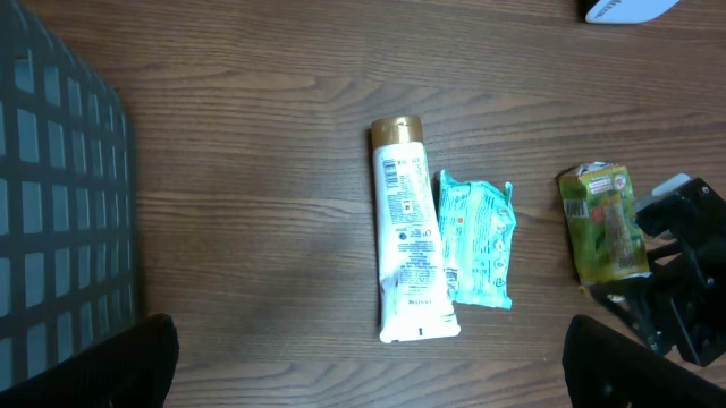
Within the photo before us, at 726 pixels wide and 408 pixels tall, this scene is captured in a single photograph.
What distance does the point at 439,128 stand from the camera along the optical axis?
1.251 ft

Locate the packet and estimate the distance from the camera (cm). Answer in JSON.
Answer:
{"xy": [604, 221], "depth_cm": 35.5}

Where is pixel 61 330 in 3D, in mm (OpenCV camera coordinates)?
(-167, 69, 202)

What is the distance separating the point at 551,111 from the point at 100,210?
1.395 feet

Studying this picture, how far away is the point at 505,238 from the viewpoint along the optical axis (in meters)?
0.357

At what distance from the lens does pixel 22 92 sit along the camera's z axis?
18.5 centimetres

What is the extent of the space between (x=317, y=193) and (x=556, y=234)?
0.258 metres

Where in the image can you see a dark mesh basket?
(57, 204)

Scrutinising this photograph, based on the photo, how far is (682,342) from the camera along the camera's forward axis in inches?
10.73

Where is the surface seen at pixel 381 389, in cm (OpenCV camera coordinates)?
(1.8, 18.4, 36.6)

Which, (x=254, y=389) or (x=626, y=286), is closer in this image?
(x=626, y=286)

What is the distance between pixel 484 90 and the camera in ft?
1.276

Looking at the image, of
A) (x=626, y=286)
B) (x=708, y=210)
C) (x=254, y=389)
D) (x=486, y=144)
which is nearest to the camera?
(x=708, y=210)

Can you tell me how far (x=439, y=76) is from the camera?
38.3cm

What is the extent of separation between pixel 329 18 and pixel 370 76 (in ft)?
0.234

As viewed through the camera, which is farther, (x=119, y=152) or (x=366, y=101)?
(x=366, y=101)

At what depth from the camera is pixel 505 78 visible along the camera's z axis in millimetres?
392

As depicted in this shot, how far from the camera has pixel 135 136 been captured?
34.3 centimetres

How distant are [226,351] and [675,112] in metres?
0.550
